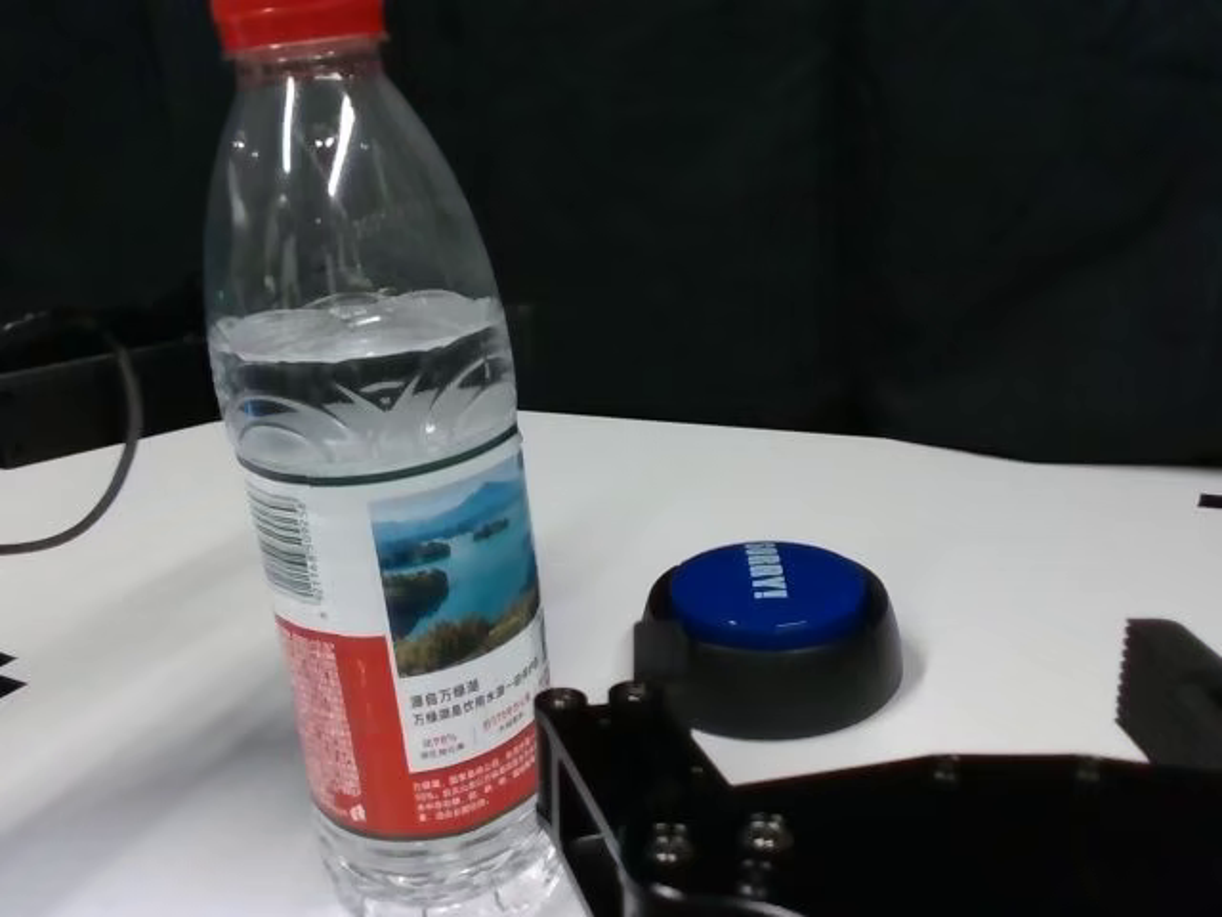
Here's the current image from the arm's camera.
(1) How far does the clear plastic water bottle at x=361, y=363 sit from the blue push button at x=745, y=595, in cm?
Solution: 18.0 centimetres
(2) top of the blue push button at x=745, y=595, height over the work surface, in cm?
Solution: 3.9 centimetres
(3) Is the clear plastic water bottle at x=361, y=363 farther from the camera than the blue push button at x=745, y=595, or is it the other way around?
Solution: the blue push button
